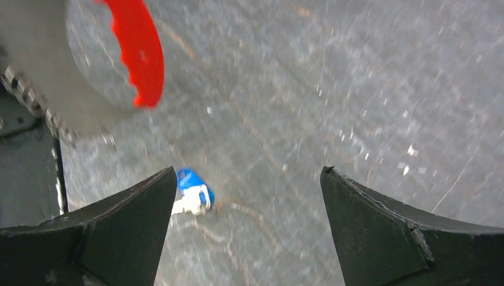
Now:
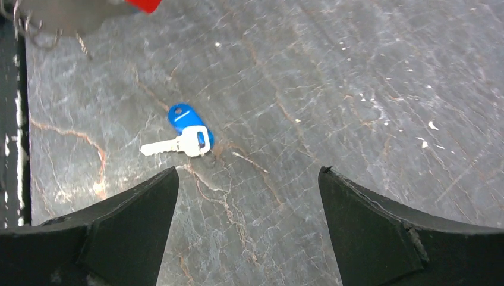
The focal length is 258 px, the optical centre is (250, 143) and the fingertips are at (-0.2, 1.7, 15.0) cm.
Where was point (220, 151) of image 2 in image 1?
[220, 206]
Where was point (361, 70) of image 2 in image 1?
[338, 110]
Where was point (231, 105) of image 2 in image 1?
[226, 163]
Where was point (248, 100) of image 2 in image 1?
[240, 156]
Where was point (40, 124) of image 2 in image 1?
[76, 202]
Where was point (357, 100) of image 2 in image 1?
[337, 140]
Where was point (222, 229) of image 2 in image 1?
[228, 274]
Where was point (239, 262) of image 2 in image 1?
out of view
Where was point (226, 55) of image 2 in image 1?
[217, 118]
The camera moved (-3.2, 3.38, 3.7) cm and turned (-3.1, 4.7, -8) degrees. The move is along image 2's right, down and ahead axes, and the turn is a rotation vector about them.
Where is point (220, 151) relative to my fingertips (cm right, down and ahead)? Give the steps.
Same point in image 1: (220, 206)
Lens distortion: small
Corrected for the turn = (220, 206) rotated by (3.1, -4.7, 8) degrees = (191, 186)
Disparity in y = 186 - 151 = 35 px
Pixels from centre = 186 - 143 = 43 px
Depth = (focal length * move down - pixels from centre * move ahead) / disparity = (258 * 3.38 - 43 * 3.7) / 35 = (872.04 - 159.1) / 35 = 712.94 / 35 = 20.4 cm
Right of the camera = (x - centre x) * depth / focal length = (220 - 250) * 20.4 / 258 = -2.4 cm
Down from the camera = (y - centre y) * depth / focal length = (151 - 143) * 20.4 / 258 = 0.6 cm
From the fingertips = (right, down, depth) - fingertips = (-2.4, 0.6, 20.4) - (-0.2, 1.7, 15.0) = (-2.2, -1.1, 5.4) cm
Is that point where the fingertips would close? no
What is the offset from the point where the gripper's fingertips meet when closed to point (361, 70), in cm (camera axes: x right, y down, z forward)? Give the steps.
Same point in image 1: (338, 110)
Lens distortion: small
Corrected for the turn = (338, 110) rotated by (3.1, -4.7, 8) degrees = (320, 108)
Disparity in x = 320 - 361 = -41 px
Pixels from centre = 320 - 250 = 70 px
Depth = (focal length * move right - pixels from centre * move ahead) / disparity = (258 * (-3.2) - 70 * 3.7) / (-41) = (-825.6 - 259) / (-41) = -1084.6 / (-41) = 26.5 cm
Right of the camera = (x - centre x) * depth / focal length = (361 - 250) * 26.5 / 258 = 11.4 cm
Down from the camera = (y - centre y) * depth / focal length = (70 - 143) * 26.5 / 258 = -7.5 cm
From the fingertips = (right, down, depth) - fingertips = (11.4, -7.5, 26.5) - (-0.2, 1.7, 15.0) = (11.6, -9.2, 11.5) cm
Is that point where the fingertips would close? no
